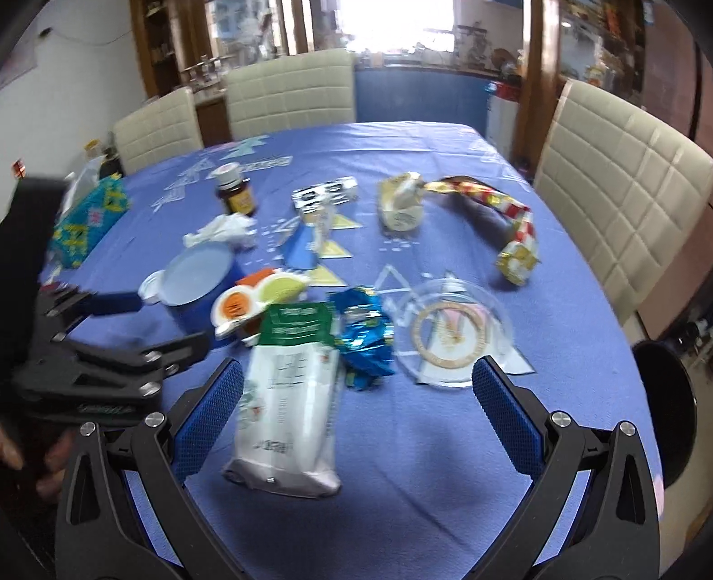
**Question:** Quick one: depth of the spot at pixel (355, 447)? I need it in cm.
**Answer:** The distance from the camera to the spot at pixel (355, 447) comes out to 14.9 centimetres.

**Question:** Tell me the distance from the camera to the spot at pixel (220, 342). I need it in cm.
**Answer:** The spot at pixel (220, 342) is at a depth of 19.9 centimetres.

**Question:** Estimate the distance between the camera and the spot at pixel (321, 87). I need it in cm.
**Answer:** Judging by eye, the spot at pixel (321, 87) is 62.1 centimetres from the camera.

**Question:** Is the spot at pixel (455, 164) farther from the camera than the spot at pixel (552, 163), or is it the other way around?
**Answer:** Ranking the spot at pixel (455, 164) and the spot at pixel (552, 163) by depth, the farther comes out as the spot at pixel (552, 163).

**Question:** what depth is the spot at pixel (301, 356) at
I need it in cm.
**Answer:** The spot at pixel (301, 356) lies at roughly 15.4 centimetres from the camera.

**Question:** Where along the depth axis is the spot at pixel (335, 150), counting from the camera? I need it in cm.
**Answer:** The spot at pixel (335, 150) is at a depth of 44.5 centimetres.

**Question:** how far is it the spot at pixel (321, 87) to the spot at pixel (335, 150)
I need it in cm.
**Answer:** A straight line from the spot at pixel (321, 87) to the spot at pixel (335, 150) would be 36.5 centimetres long.

